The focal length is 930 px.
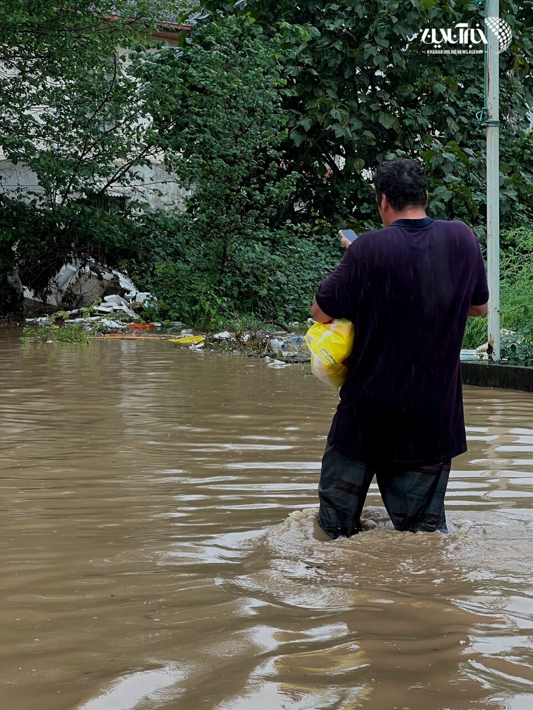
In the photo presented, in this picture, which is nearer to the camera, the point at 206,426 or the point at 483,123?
the point at 206,426

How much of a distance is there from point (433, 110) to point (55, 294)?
9205 mm

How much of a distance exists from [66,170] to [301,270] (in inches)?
211

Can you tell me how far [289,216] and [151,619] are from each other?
18.4 m

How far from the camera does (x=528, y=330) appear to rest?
10.4 meters

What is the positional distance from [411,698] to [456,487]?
2.89m

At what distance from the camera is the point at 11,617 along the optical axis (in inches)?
125

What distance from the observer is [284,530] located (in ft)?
13.8

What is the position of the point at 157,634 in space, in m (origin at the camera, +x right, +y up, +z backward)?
(-0.35, -0.91, -3.00)

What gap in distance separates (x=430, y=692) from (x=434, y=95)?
19.4 metres

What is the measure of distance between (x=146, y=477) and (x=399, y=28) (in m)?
15.8

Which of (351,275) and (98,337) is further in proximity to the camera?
(98,337)

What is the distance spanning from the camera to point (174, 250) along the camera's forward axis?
65.1ft

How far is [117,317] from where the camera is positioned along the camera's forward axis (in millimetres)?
18031

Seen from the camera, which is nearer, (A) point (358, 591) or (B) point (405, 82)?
(A) point (358, 591)

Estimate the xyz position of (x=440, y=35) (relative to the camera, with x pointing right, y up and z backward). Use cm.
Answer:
(376, 691, -2006)

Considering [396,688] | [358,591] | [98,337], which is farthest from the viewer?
[98,337]

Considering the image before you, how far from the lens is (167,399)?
342 inches

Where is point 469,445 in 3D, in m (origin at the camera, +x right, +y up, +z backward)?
(1.45, -0.64, -6.60)

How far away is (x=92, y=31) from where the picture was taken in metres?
18.2

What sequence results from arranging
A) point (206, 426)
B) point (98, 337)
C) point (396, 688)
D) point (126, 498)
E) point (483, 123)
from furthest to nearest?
1. point (98, 337)
2. point (483, 123)
3. point (206, 426)
4. point (126, 498)
5. point (396, 688)

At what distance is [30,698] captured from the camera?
2529 mm

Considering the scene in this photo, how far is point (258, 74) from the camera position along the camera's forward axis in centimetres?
1745
